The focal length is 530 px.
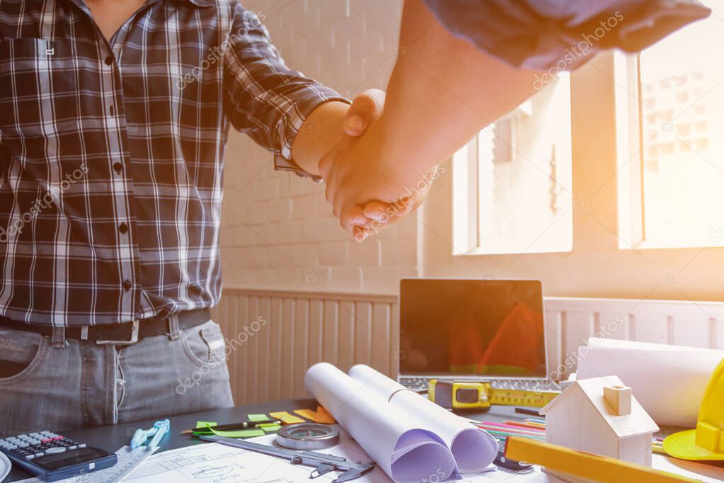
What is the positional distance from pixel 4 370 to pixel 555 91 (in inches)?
58.4

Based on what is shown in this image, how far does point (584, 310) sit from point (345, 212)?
1.08m

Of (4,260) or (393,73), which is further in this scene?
(4,260)

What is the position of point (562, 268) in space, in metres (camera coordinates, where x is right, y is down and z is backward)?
(0.59, 0.08, -1.55)

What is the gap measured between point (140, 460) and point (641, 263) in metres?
1.27

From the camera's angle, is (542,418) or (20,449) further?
(542,418)

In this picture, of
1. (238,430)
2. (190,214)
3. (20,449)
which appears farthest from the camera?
(190,214)

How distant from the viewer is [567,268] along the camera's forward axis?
154cm

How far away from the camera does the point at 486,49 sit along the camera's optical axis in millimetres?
246

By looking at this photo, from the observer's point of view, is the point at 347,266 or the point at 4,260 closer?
the point at 4,260

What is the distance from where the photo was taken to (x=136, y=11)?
39.9 inches

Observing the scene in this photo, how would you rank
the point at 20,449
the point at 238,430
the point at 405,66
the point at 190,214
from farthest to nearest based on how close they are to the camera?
the point at 190,214 > the point at 238,430 > the point at 20,449 > the point at 405,66

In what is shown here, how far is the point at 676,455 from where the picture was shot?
2.41 ft

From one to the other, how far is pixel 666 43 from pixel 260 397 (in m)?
2.06

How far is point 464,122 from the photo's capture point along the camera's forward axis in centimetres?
33

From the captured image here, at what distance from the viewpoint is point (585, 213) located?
1500mm

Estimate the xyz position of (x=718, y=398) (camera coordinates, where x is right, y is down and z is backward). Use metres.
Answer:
(0.50, 0.22, -0.75)

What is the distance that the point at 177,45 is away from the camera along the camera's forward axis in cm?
104

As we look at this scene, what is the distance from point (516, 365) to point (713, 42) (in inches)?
37.3

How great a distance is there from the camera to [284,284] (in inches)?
95.3

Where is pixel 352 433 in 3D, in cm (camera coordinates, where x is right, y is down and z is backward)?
(-1, 28, -77)

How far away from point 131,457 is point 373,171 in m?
0.52

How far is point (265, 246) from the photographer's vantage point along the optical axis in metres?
2.54
